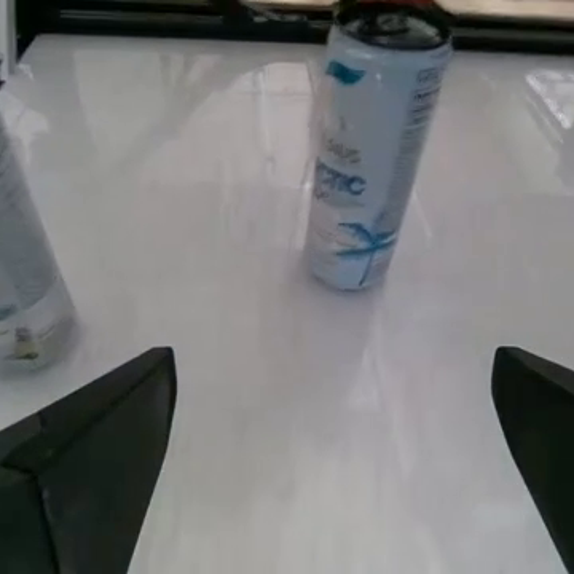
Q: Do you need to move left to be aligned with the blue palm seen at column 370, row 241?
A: No.
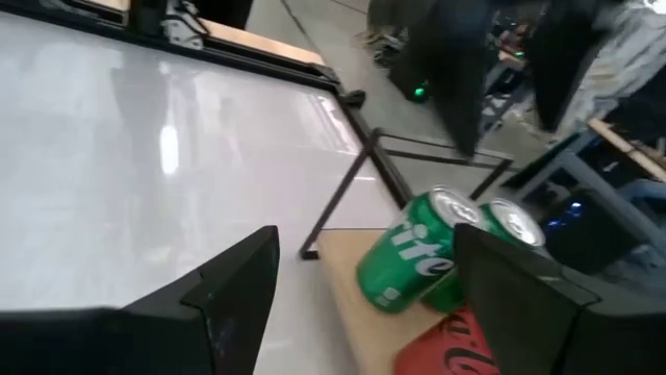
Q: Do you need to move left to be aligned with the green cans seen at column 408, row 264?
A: No.
